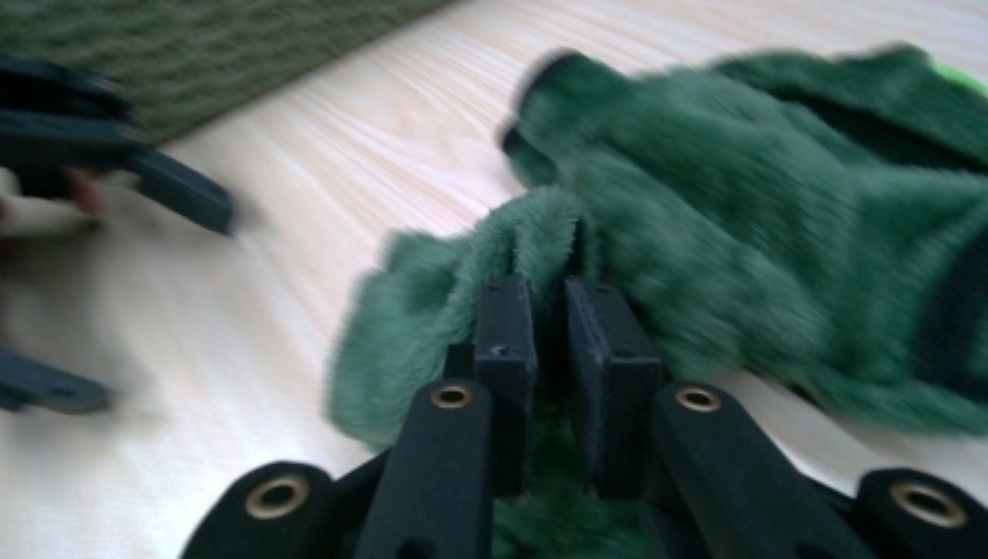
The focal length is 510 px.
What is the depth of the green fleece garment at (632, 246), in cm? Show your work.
Physical size ≈ 14.2 cm
Opposite edges: (390, 253), (975, 238)
Size in pixels = sqrt((975 - 390)^2 + (253 - 238)^2) = 585 px
Depth = focal length * physical size / size in pixels = 510 * 14.2 / 585 = 12.4 cm
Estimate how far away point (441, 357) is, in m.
0.10
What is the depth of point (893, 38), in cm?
24.9
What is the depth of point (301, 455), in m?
0.16
